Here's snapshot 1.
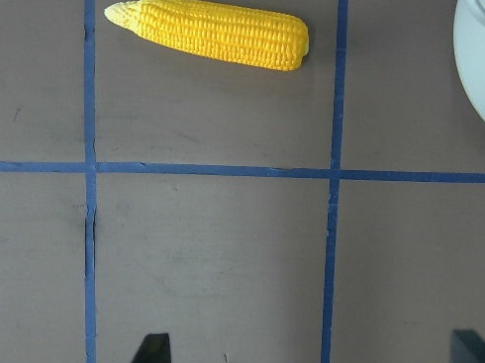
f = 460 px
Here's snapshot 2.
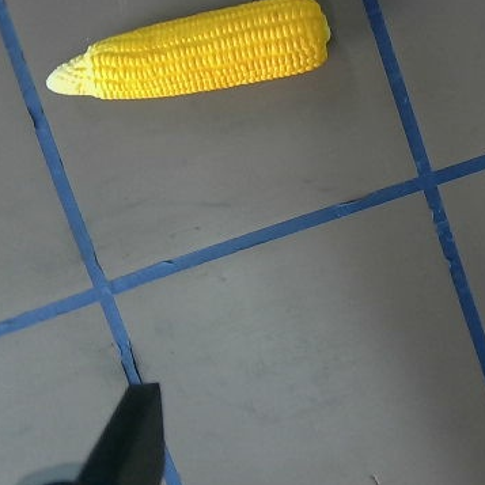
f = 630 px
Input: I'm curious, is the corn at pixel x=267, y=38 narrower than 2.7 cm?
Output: no
